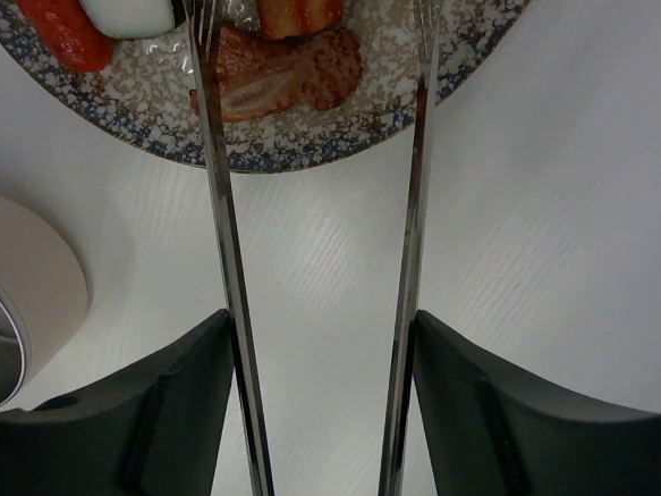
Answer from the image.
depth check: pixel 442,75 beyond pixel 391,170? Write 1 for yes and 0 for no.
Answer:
0
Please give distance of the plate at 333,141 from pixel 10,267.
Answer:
17.3 cm
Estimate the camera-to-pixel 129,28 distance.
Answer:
18.1 cm
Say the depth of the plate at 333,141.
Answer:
20.9 cm
